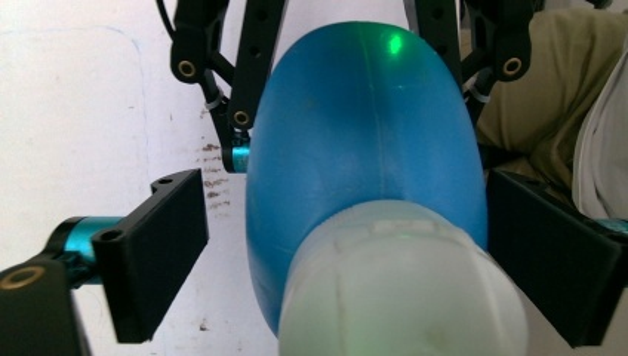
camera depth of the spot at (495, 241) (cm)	9.8
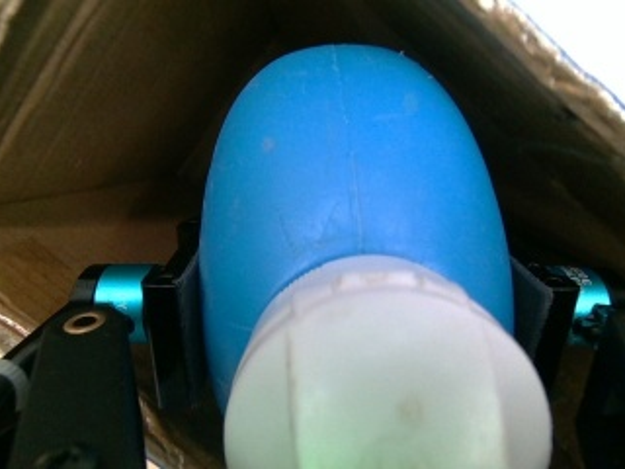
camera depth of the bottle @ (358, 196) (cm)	8.5
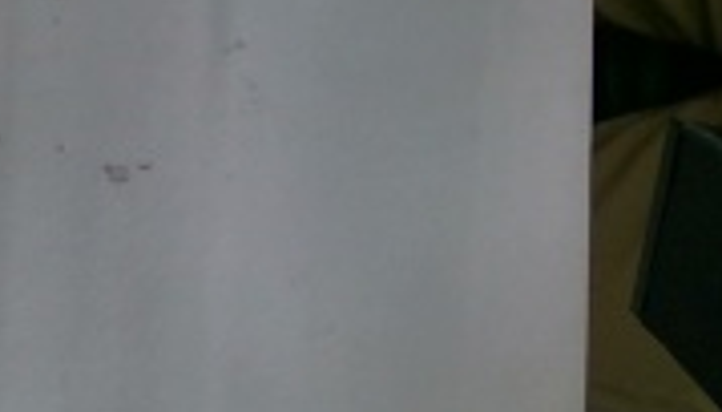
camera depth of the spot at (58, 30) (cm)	28.0
